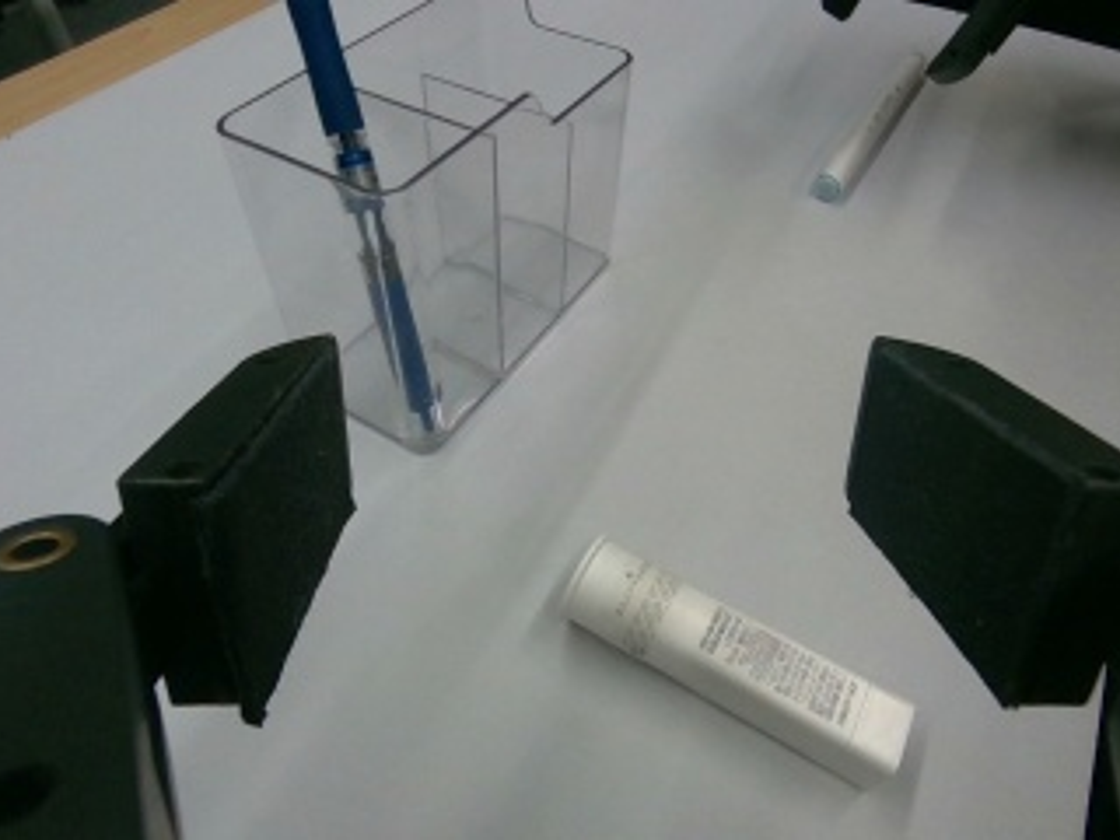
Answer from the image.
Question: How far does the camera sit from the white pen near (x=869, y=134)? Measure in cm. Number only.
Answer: 36.7

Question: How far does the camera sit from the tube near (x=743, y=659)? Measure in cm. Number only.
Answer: 18.9

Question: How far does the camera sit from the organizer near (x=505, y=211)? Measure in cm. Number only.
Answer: 22.3

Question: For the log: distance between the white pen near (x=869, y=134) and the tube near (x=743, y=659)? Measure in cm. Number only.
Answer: 28.9

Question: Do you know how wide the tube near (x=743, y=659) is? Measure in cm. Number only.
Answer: 2.3

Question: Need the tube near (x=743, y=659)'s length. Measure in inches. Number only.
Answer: 3.5

